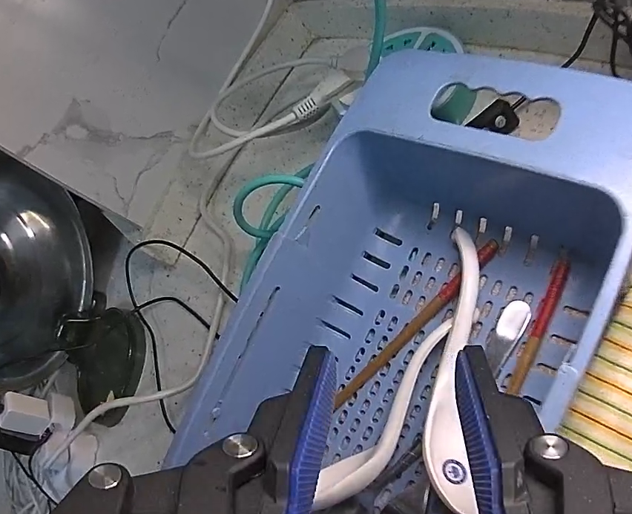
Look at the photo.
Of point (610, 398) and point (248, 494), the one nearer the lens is point (248, 494).
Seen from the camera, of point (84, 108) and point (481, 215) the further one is point (84, 108).
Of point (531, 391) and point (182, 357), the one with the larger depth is point (182, 357).
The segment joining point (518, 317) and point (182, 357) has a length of 30 cm.
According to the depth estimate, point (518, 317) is 24 cm from the camera.
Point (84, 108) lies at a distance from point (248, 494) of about 39 cm.
